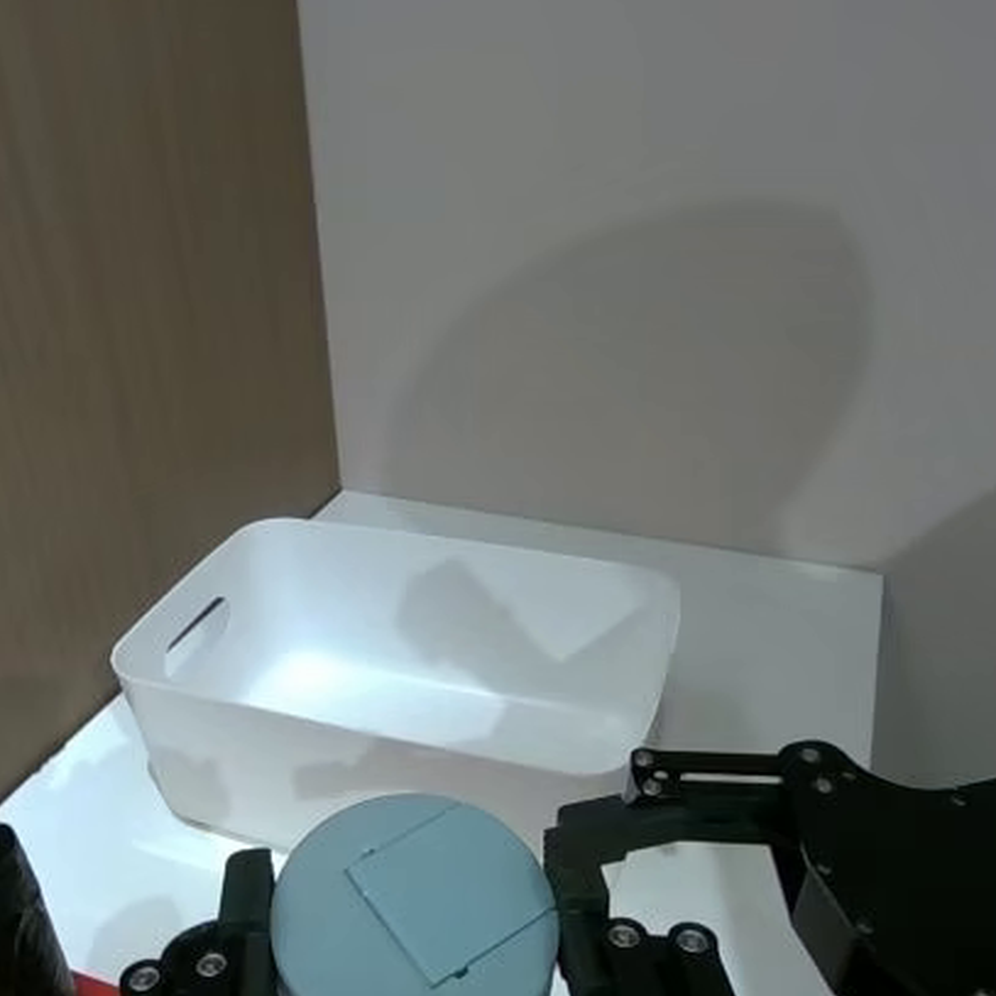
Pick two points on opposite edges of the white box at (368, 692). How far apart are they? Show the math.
Real size: about 33.6 cm
Edge pixels: (113, 661), (650, 728)
Apparent size = sqrt((650 - 113)^2 + (728 - 661)^2) = 541 px
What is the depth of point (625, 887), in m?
0.527
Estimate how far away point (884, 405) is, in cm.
70.3
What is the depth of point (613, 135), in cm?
69.5
